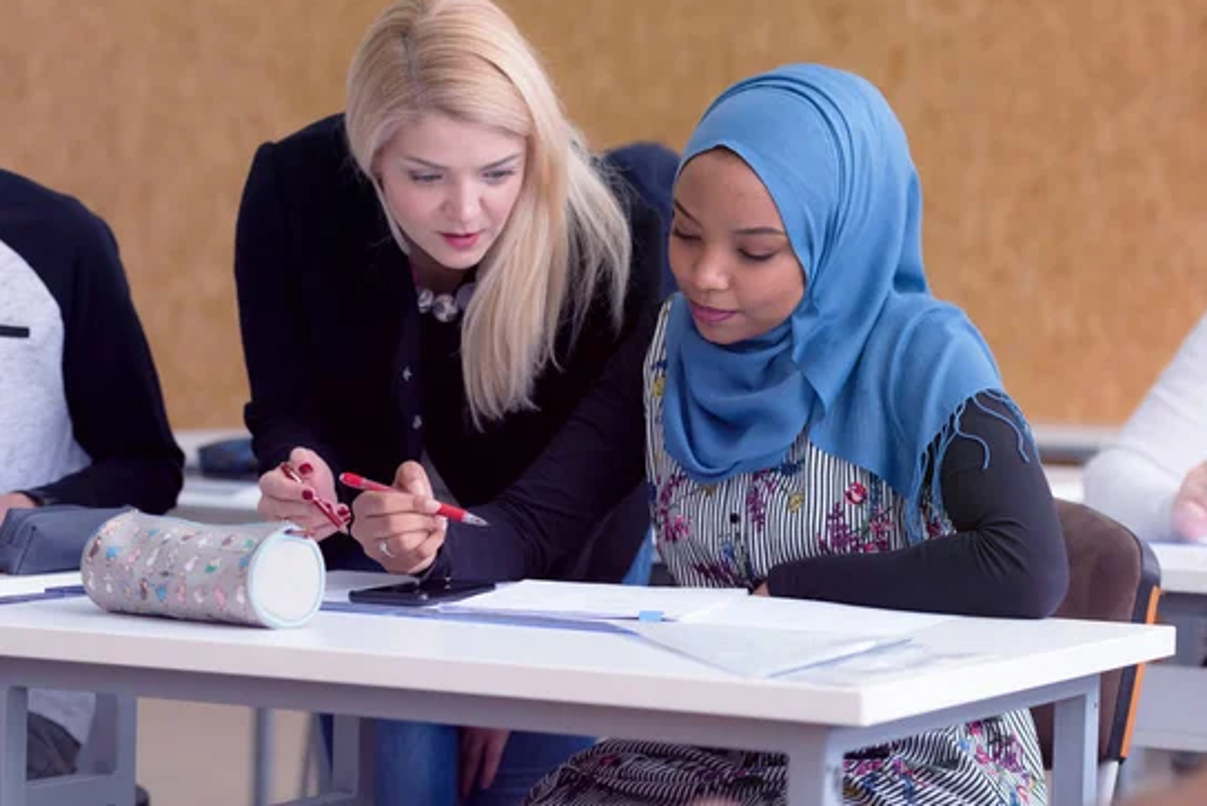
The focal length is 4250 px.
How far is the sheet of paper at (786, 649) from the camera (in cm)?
344.8
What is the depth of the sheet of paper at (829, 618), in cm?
364.8
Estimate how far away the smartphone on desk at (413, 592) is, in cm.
377.3
